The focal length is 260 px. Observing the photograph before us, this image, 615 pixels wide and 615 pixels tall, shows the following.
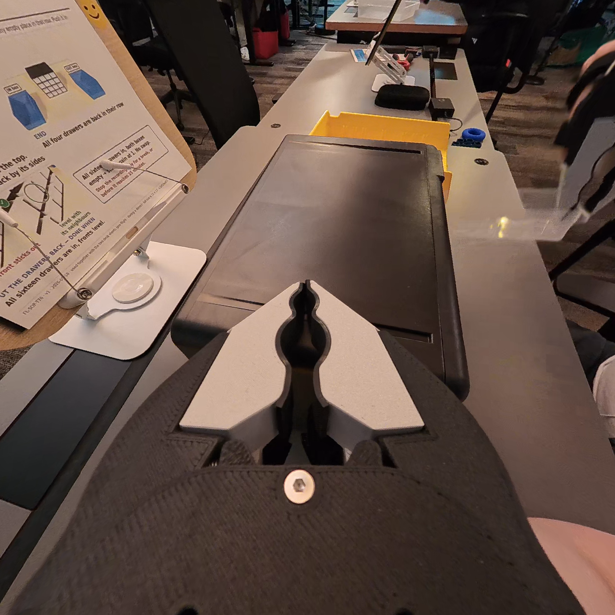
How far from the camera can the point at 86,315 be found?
0.380 metres

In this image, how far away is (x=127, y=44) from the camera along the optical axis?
6.059 ft

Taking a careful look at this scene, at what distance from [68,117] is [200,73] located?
0.782m

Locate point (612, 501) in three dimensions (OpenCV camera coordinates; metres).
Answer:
(0.314, 0.200, 0.266)

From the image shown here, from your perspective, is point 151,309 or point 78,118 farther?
point 151,309

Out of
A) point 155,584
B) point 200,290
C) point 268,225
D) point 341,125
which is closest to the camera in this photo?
point 155,584

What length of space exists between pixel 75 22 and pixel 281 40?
18.184ft

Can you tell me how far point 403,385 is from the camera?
0.246ft

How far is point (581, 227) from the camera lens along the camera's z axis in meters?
1.564

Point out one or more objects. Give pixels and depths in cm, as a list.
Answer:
- black case (401, 96): 92.2 cm
- white stand (126, 286): 42.2 cm
- yellow bin (379, 128): 60.1 cm
- black cabinet (332, 239): 18.1 cm

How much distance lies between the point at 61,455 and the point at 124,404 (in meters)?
0.074

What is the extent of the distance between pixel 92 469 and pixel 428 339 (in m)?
0.375

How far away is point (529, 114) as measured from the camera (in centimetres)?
252.5

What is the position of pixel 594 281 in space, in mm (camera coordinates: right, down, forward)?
(643, -59, 579)

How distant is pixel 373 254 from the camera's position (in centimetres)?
17.2

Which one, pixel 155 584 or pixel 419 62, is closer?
pixel 155 584

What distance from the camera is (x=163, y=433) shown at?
0.064 metres

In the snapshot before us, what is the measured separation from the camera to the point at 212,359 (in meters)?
0.085
